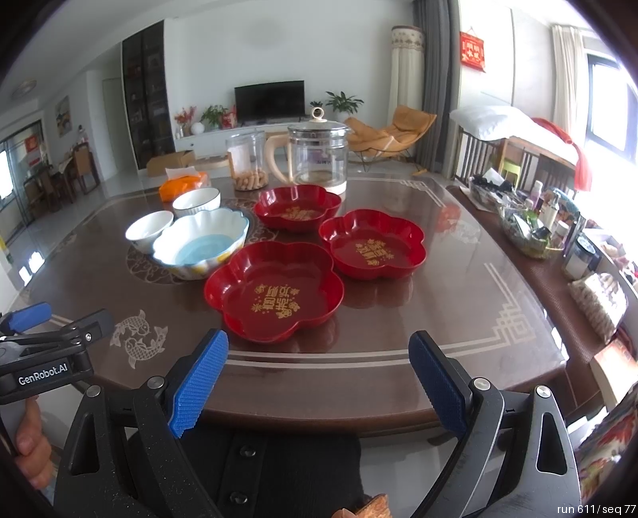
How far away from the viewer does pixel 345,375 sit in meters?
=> The camera is separated from pixel 345,375 by 0.25 m.
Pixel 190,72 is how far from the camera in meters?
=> Along the camera's viewing axis, pixel 190,72 is 2.14 m out.
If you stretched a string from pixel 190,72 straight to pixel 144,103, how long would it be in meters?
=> The real-world distance between pixel 190,72 and pixel 144,103 is approximately 0.77 m.
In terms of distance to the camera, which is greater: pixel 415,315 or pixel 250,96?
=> As for pixel 415,315 and pixel 250,96, the farther away is pixel 250,96.
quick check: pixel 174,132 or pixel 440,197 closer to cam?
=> Comparing how far pixel 174,132 and pixel 440,197 are from the camera, the nearer is pixel 440,197.
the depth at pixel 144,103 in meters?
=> As far as I can tell, pixel 144,103 is 2.21 m from the camera.
